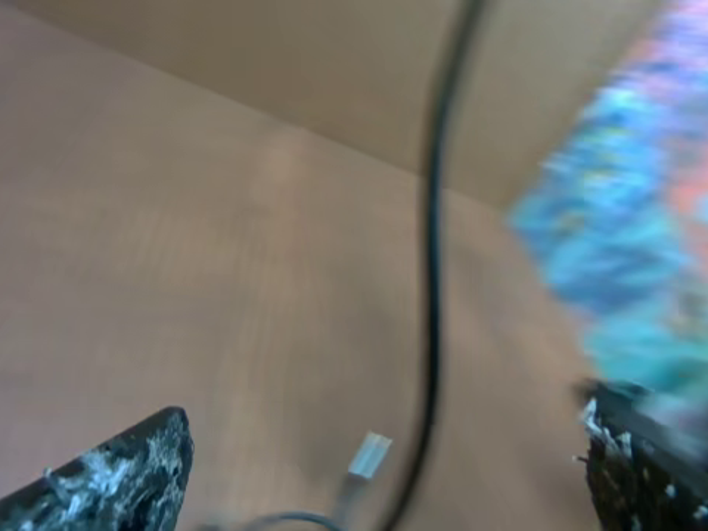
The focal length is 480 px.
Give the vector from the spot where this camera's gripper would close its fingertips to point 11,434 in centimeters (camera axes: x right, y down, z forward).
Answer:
(-18.0, 5.2, 16.2)

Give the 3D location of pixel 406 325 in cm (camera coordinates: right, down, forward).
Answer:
(5.2, 5.8, 46.5)

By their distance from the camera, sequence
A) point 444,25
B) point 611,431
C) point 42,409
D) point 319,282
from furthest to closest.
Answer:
point 444,25 → point 319,282 → point 42,409 → point 611,431

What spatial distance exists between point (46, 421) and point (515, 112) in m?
0.702

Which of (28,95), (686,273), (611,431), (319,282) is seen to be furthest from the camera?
(686,273)

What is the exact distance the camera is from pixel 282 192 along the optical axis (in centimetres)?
55.9

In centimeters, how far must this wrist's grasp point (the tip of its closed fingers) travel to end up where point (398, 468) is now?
26.4

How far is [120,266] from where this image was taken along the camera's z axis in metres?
0.373

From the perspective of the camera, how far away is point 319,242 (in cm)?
51.2

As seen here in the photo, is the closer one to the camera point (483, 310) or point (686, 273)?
point (483, 310)

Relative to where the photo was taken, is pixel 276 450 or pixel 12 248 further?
pixel 12 248

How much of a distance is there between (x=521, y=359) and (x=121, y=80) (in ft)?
1.862

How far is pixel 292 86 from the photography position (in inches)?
27.09

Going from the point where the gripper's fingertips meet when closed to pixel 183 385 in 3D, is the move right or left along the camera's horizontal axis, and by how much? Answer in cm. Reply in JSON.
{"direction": "left", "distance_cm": 11.6}

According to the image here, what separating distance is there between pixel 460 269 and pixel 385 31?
0.339 meters

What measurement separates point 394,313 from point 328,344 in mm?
96

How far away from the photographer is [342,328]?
42.4 centimetres

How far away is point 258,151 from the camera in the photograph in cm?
61.1

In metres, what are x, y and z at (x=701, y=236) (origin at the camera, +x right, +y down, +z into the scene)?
(0.733, -0.061, 0.944)

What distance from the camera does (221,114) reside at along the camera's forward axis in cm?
64.6

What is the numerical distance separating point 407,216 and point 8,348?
469mm

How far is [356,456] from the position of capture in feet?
1.077

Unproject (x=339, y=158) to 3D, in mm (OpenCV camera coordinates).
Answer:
(-19, -156, 704)

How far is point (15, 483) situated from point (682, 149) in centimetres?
99.8

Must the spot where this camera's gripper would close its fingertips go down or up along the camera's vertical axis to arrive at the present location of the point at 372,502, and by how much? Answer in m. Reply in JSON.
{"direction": "down", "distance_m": 0.118}

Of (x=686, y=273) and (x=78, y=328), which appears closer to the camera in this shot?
(x=78, y=328)

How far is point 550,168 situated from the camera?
2.682 ft
